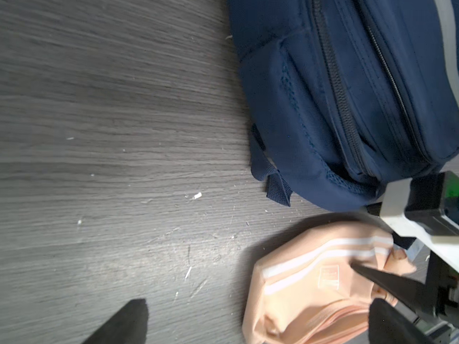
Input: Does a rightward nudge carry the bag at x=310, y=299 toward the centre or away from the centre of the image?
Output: away from the centre
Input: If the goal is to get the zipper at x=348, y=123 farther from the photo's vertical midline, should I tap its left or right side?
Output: left
